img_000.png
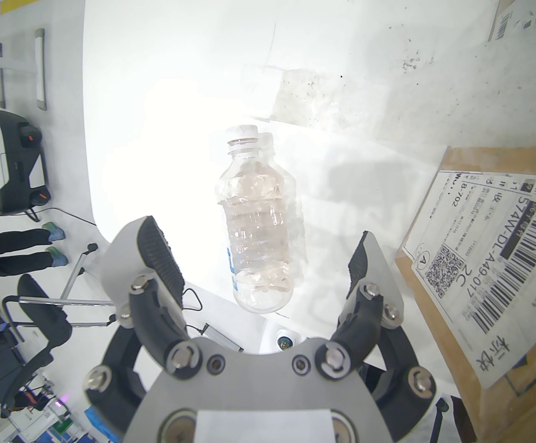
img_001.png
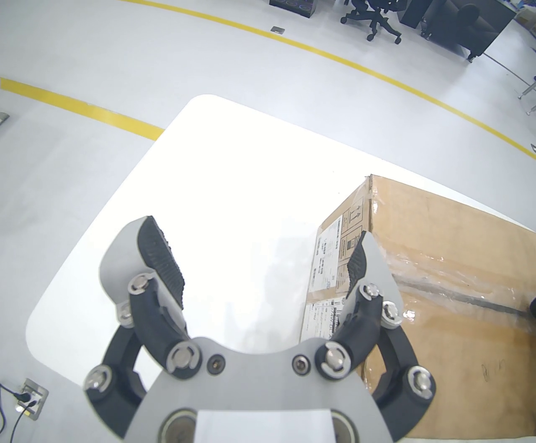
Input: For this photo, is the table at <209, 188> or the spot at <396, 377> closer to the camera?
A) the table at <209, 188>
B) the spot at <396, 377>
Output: B)
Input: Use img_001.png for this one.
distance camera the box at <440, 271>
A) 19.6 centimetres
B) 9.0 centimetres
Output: A)
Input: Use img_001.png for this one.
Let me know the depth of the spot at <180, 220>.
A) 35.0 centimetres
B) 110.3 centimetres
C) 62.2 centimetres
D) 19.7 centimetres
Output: A)
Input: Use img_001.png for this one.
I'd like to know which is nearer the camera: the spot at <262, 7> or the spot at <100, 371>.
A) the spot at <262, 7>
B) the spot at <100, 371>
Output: B)
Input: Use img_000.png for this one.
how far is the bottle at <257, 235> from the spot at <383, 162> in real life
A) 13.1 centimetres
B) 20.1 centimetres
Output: A)
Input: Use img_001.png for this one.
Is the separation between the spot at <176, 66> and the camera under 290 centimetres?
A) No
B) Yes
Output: B)
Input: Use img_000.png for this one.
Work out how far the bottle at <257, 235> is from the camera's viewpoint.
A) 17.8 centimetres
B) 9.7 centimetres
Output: A)
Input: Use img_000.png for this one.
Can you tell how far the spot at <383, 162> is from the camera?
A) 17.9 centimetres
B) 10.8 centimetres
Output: A)
